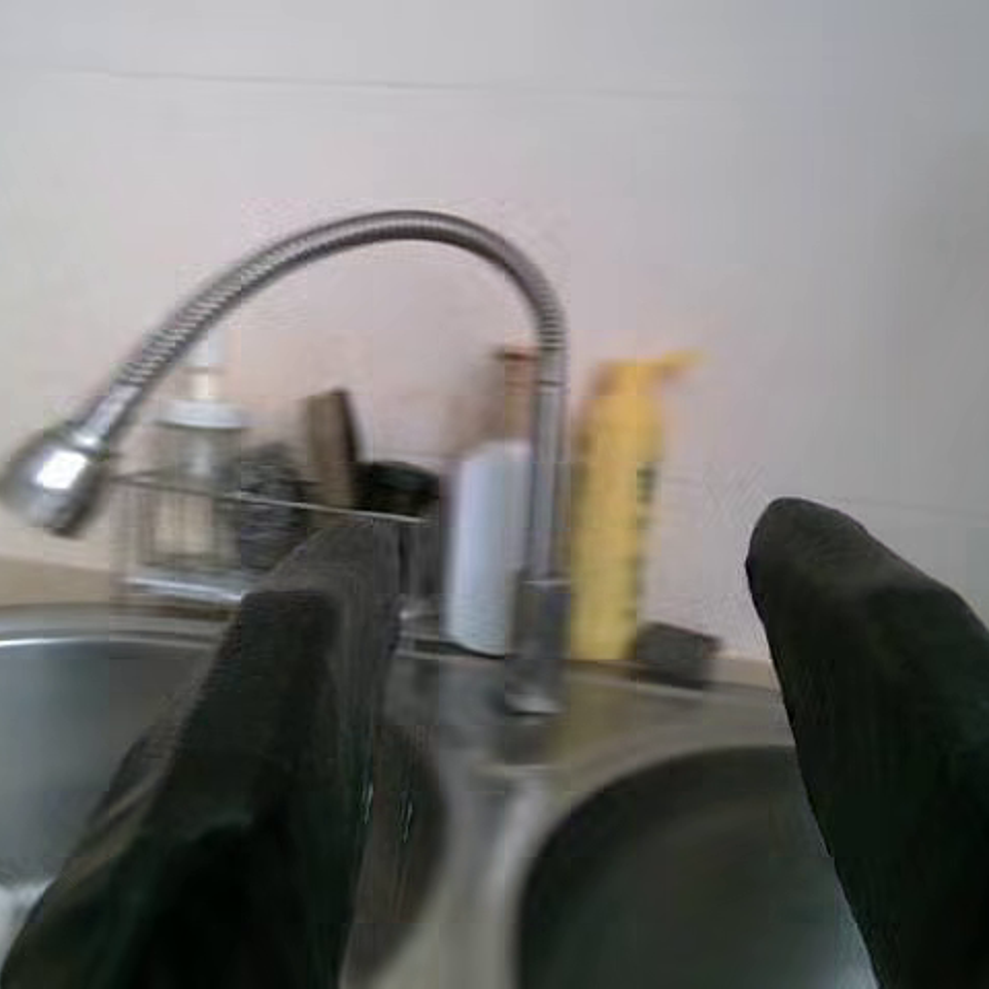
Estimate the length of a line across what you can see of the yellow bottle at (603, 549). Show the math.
Actual size ≈ 19.0 cm
Edges: (580, 659), (643, 360)
Size in pixels = √((643 - 580)² + (659 - 360)²) = 306 px
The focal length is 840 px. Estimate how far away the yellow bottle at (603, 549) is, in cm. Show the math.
Distance = focal length × actual size / size in pixels = 840 × 19.0 / 306 = 52.2 cm
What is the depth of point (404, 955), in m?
0.274
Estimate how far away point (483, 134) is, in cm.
54.8
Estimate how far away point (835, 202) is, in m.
0.520
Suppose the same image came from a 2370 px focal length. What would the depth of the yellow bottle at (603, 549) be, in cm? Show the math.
Distance = focal length × actual size / size in pixels = 2370 × 19.0 / 306 = 147.2 cm
